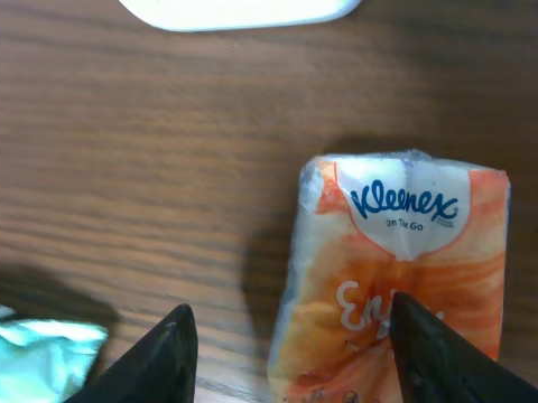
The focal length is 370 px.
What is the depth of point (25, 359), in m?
0.109
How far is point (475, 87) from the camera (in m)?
0.120
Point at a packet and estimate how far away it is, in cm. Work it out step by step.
Location: (401, 223)
Opposite edges: (289, 272), (502, 285)
Apparent span = sqrt((502 - 289)**2 + (285 - 272)**2) = 213 px
True span ~ 5.4 cm
Depth = focal length * true span / apparent span = 370 * 5.4 / 213 = 9.4 cm
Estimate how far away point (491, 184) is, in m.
0.091
